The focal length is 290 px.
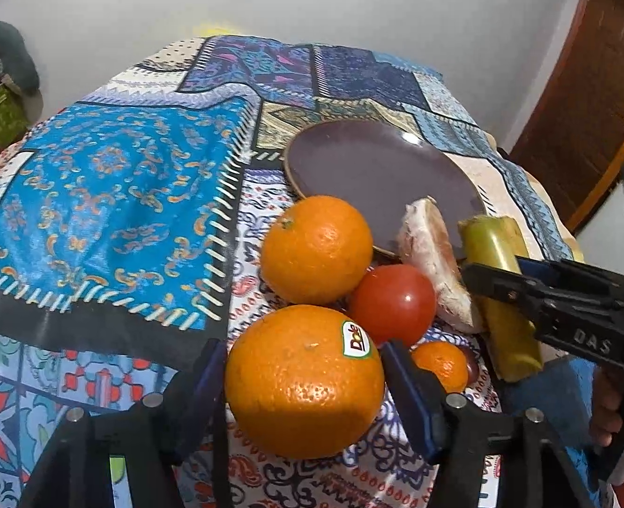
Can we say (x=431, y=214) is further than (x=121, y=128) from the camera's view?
No

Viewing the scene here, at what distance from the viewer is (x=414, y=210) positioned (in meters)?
0.175

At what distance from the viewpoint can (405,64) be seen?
506mm

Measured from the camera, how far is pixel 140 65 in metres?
0.305

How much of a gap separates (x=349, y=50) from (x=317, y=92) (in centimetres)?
23.5

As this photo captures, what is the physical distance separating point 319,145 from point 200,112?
14.7 cm

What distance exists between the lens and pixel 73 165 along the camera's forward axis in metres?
0.168

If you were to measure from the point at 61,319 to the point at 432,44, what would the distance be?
1.714 metres

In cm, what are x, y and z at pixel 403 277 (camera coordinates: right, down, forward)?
(4.9, 1.2, 14.7)

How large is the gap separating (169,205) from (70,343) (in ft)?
0.410

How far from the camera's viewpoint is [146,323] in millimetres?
133

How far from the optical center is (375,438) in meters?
0.120

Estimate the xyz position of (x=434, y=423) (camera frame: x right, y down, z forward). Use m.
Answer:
(0.034, 0.046, 0.065)

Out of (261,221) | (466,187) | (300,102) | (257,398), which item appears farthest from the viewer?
(300,102)

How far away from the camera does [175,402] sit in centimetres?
6.9

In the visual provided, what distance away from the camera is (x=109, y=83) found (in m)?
0.271

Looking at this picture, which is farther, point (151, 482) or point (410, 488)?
point (410, 488)

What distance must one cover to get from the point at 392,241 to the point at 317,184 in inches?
2.99

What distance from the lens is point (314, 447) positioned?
0.086m

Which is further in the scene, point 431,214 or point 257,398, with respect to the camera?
point 431,214

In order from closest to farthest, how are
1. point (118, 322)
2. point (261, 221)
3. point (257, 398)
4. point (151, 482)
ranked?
point (151, 482)
point (257, 398)
point (118, 322)
point (261, 221)

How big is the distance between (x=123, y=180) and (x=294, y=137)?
6.05 inches

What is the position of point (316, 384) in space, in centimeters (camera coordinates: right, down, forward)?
(0.2, 4.3, 8.8)
